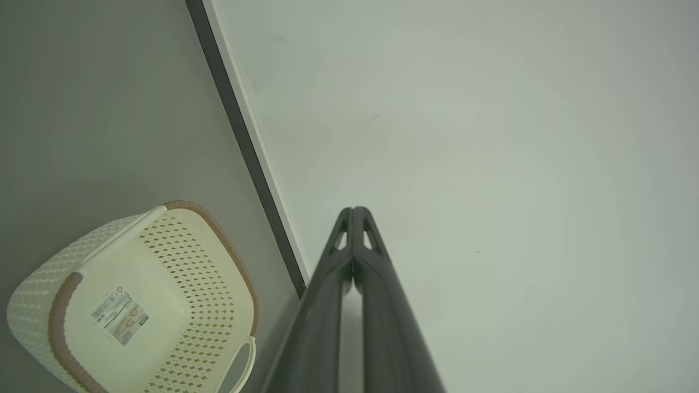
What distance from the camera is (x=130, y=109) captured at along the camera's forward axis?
0.43 m

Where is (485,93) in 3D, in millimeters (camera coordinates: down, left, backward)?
(-190, -267, -514)

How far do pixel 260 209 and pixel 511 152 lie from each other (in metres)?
0.67

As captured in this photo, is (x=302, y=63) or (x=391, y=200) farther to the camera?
(x=391, y=200)

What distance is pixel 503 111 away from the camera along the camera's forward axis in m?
0.53

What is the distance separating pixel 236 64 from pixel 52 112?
321 mm

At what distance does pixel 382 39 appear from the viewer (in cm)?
48.8

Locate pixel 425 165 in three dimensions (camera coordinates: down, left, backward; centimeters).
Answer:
(-5.9, -18.2, -62.8)

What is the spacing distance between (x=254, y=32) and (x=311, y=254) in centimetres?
64.5

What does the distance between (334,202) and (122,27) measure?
561 mm

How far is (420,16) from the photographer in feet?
1.50

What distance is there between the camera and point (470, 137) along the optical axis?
57.2 cm

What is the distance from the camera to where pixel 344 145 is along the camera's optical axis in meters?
0.63

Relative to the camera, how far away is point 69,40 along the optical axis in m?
0.35

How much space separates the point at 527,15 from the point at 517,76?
0.10 metres

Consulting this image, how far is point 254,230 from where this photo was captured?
761mm

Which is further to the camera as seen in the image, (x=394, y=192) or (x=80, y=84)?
(x=394, y=192)

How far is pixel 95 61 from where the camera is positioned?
0.38m

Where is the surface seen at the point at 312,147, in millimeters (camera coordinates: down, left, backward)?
(-104, 88, -653)

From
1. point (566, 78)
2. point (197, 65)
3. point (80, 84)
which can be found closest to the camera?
point (80, 84)

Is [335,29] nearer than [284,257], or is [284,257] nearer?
[335,29]

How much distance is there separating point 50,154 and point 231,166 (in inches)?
14.32

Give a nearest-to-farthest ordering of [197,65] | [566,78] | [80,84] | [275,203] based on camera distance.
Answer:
[80,84], [566,78], [197,65], [275,203]
